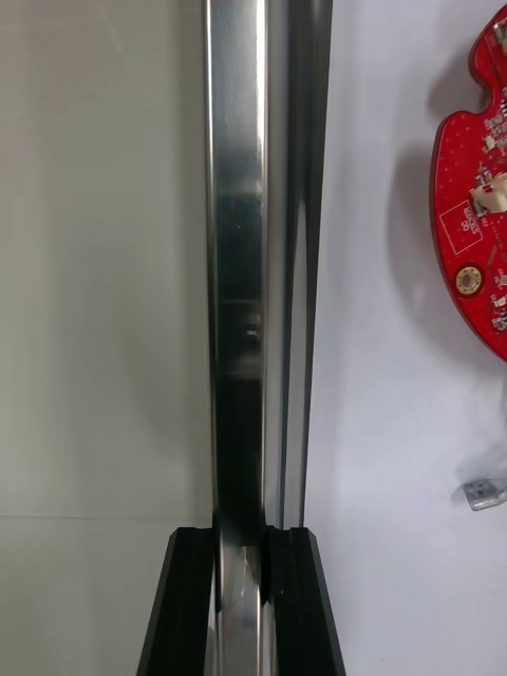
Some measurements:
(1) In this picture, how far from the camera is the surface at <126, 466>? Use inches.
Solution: It's about 5 inches away.
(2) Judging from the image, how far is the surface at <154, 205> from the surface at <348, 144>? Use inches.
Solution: Best guess: 2 inches.
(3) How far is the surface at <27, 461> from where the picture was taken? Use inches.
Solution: The depth is 5 inches.
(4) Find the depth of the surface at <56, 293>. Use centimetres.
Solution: 11 centimetres or so.
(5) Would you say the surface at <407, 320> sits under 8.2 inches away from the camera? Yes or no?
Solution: yes
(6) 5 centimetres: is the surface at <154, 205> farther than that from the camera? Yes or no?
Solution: yes
